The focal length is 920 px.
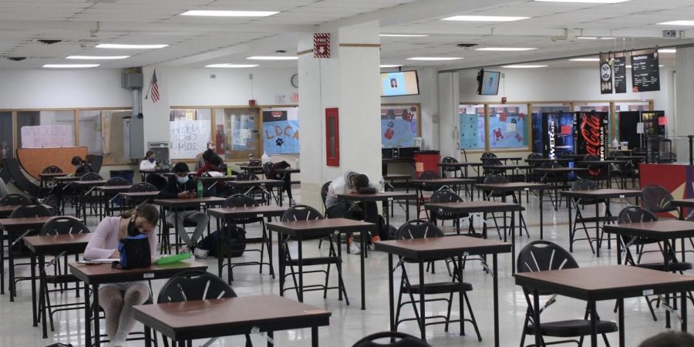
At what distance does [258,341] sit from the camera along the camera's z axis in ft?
22.6

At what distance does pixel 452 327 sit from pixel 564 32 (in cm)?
984

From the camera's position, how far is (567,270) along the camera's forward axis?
5.50 meters

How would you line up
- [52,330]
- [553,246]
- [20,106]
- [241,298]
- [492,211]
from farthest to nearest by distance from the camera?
[20,106]
[492,211]
[52,330]
[553,246]
[241,298]

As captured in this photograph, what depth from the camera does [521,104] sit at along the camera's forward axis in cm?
2569

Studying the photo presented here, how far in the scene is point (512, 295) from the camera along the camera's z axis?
859 centimetres

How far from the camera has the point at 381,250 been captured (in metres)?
6.81

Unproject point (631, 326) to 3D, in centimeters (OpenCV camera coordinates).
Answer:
(225, 121, 724)

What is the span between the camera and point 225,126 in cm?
2297

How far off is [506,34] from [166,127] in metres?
9.26

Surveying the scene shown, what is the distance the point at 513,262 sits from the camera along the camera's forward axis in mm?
9656

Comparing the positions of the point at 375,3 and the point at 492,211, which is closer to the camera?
the point at 492,211

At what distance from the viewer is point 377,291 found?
8.96 m

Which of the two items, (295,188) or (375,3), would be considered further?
(295,188)

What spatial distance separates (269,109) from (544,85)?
8.05 meters

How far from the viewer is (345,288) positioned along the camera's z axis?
9.09 m

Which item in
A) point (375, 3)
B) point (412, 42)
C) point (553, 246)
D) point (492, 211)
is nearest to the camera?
point (553, 246)

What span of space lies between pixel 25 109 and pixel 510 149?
12.8m

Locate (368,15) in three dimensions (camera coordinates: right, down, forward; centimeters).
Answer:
(30, -221, 1282)

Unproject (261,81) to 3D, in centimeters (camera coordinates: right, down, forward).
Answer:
(-218, -233, 2320)

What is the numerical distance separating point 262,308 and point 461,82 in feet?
69.1

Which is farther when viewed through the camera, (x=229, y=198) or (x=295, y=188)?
(x=295, y=188)

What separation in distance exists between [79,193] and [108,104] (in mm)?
5786
